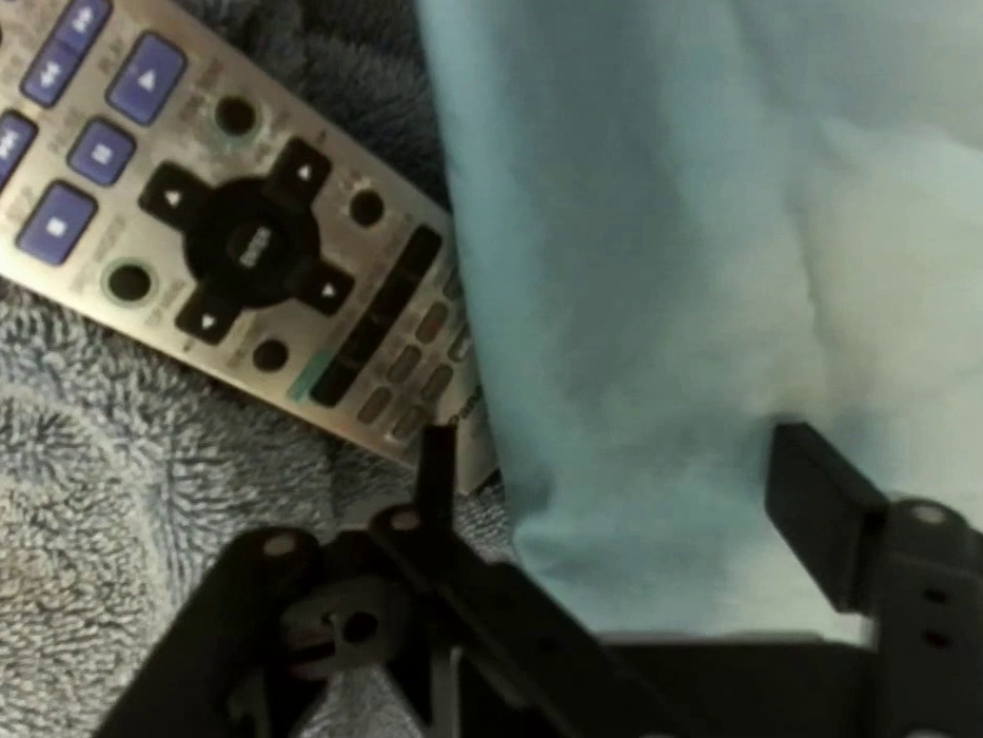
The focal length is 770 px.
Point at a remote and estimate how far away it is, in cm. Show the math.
Pixel: (145, 232)
Edge pixels: (78, 311), (211, 32)
Size in pixels = √((211 − 78)² + (311 − 32)²) = 309 px
Real size ≈ 4.9 cm
Distance = focal length × real size ÷ size in pixels = 770 × 4.9 ÷ 309 = 12.2 cm
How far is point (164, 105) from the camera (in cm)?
12.0
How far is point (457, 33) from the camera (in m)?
0.132
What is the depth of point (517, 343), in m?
0.155
